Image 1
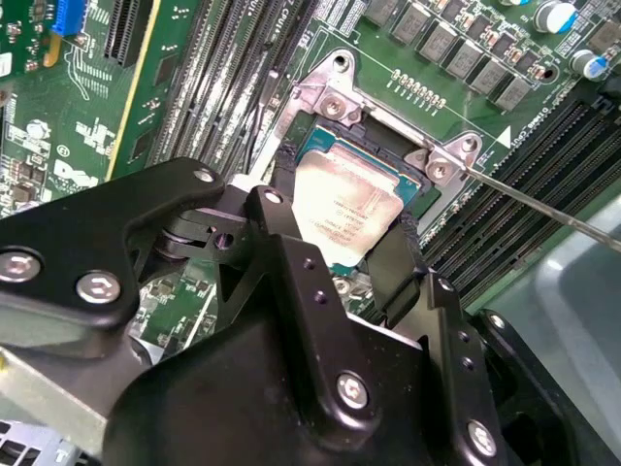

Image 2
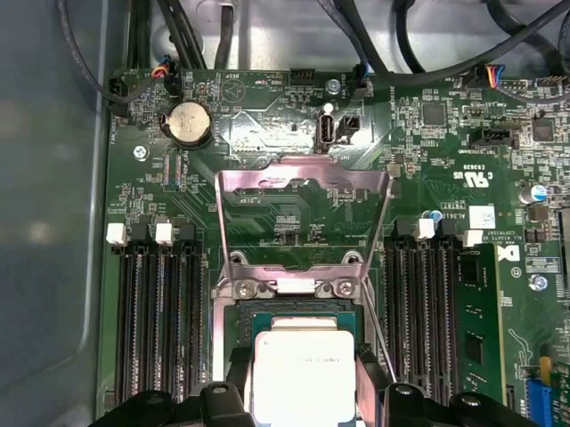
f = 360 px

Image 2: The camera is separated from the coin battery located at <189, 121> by 16.8 cm.
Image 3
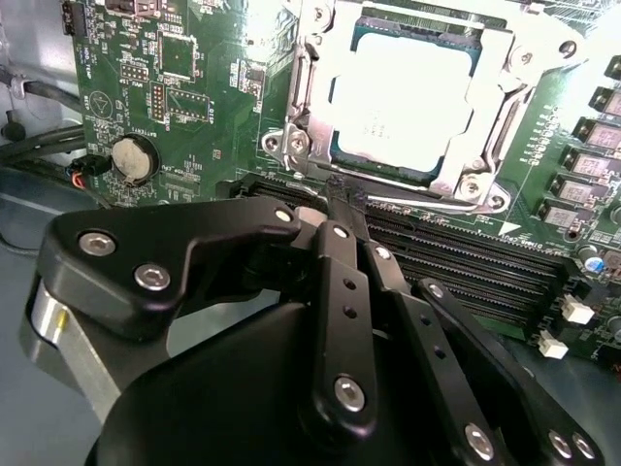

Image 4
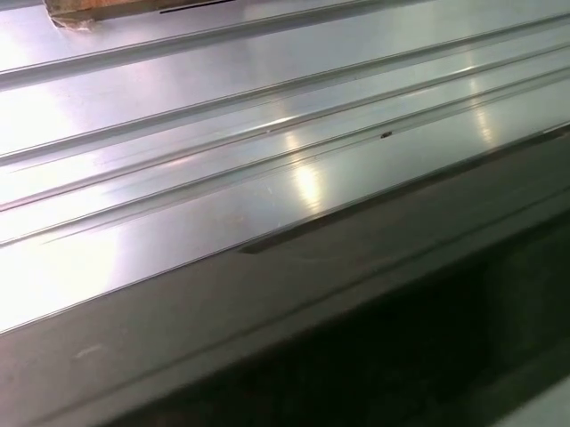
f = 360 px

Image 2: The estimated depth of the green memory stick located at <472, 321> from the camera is 15.3 cm.
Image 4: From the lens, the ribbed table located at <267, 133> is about 20.3 cm away.
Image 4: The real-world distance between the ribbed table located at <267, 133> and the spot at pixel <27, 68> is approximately 12.4 cm.
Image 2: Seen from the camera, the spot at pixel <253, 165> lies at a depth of 17.4 cm.
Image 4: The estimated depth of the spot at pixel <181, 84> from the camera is 19.2 cm.
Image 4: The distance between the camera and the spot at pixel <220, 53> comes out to 19.9 cm.
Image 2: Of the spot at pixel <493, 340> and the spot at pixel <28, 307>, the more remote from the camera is the spot at pixel <493, 340>.
